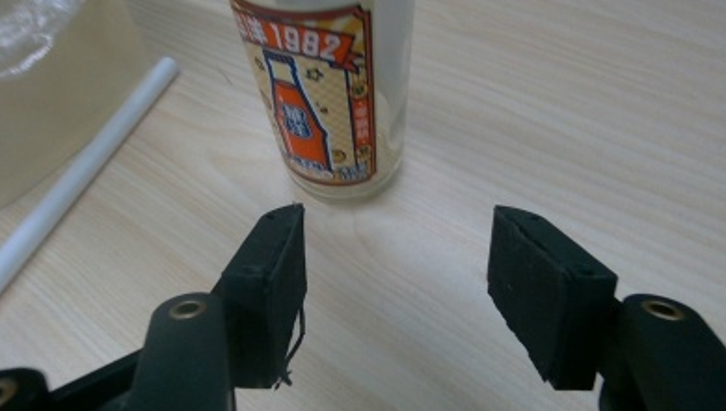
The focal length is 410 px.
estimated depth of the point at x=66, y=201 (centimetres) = 21.1
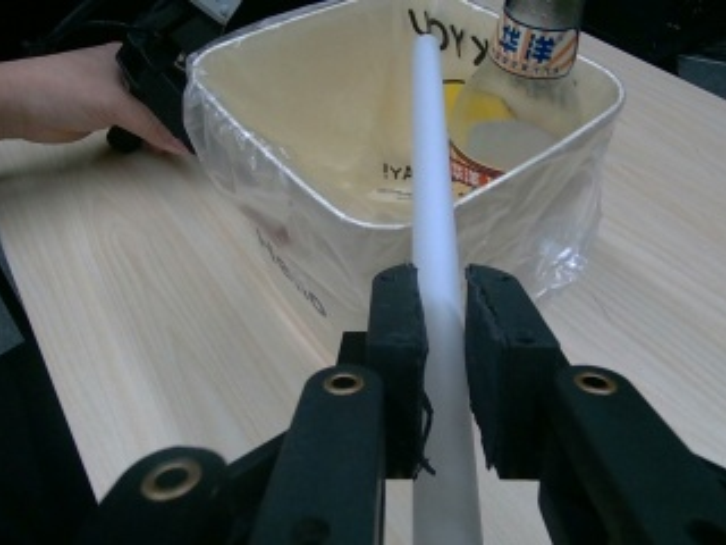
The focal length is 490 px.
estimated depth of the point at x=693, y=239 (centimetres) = 34.3
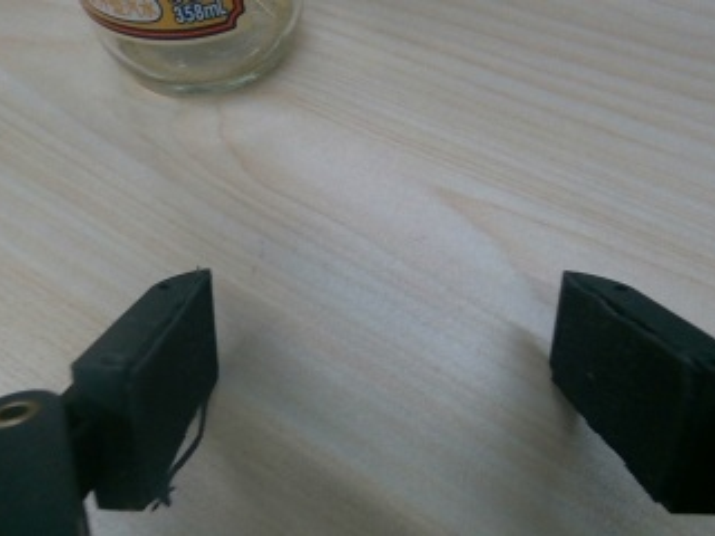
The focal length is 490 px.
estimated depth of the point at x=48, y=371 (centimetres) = 10.3
